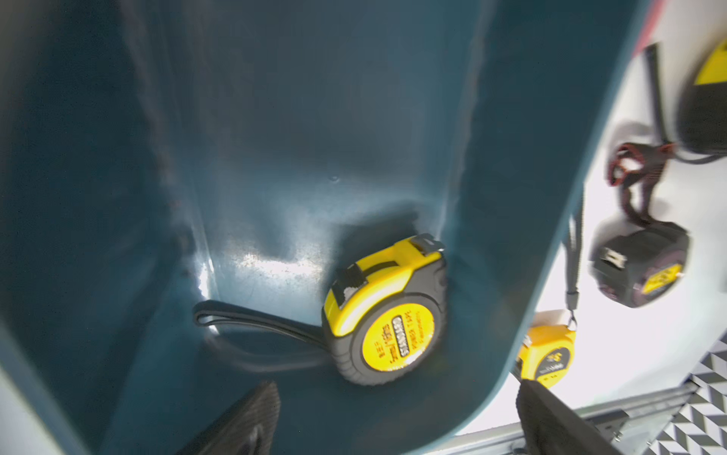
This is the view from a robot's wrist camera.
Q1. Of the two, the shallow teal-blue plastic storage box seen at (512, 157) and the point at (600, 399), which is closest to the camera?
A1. shallow teal-blue plastic storage box seen at (512, 157)

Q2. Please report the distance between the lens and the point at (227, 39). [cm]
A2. 9.9

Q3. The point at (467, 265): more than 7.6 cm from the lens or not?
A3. Yep

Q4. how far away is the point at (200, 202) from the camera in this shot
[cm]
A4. 11.5

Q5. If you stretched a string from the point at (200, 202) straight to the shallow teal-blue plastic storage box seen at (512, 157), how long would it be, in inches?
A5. 5.7

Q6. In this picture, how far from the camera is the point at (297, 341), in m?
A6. 0.160

